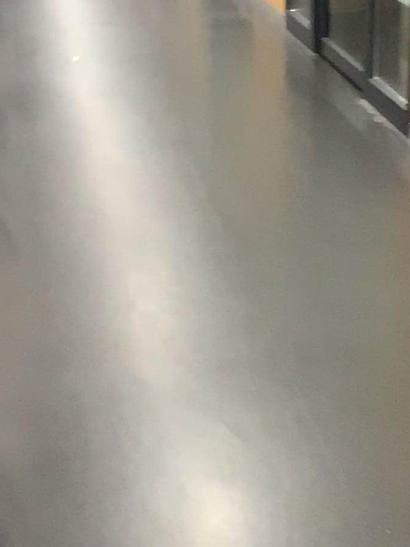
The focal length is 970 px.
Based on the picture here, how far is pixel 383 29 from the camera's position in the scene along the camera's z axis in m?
4.47

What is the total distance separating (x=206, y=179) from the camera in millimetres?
3869

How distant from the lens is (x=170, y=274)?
3136 mm

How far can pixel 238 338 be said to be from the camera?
274 cm

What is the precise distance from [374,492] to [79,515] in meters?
0.65

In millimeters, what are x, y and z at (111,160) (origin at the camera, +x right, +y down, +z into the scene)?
(-387, -465, 4130)

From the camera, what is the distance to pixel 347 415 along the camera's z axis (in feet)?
7.73

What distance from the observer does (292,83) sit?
4981 millimetres

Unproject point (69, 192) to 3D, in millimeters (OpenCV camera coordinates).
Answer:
(-517, -308, 3837)

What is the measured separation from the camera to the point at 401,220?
11.2 ft

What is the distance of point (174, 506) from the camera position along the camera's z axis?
2.09 meters

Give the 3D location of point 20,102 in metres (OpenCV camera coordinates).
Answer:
(-0.90, -0.84, 4.96)

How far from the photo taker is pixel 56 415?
2458 millimetres
